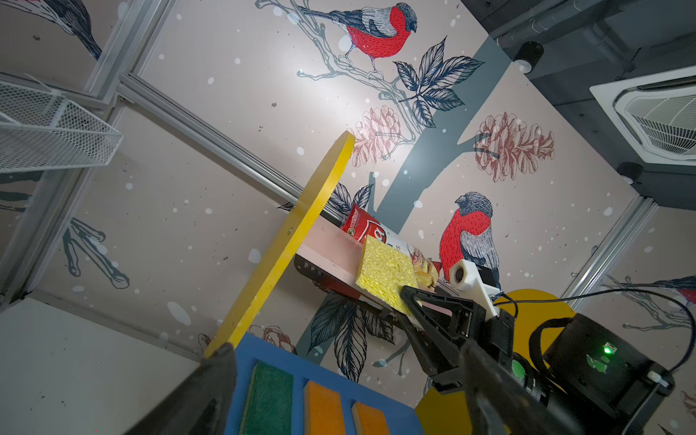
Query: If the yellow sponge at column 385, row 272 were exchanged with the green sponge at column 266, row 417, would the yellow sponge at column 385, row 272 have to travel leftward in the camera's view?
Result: Yes
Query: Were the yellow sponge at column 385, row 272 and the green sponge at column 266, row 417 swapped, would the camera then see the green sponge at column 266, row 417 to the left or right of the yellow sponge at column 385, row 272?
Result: Right
